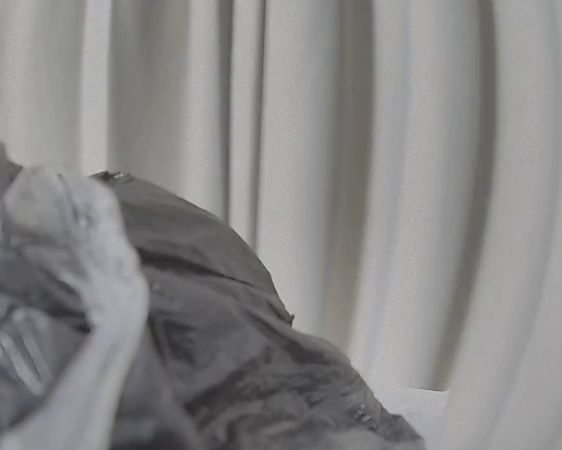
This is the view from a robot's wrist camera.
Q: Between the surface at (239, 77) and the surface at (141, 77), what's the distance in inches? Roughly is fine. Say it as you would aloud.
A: six inches
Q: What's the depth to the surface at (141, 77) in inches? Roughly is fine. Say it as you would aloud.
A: sixteen inches
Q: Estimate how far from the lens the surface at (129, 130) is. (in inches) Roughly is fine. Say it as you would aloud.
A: sixteen inches
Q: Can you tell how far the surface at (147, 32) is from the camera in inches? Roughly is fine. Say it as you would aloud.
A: sixteen inches
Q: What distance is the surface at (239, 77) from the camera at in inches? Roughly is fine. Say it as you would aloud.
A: fourteen inches
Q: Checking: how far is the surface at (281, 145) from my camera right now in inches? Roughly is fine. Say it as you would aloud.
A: fourteen inches
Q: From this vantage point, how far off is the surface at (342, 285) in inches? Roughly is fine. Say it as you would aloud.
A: sixteen inches
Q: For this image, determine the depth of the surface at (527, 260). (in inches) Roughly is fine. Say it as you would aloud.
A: fifteen inches
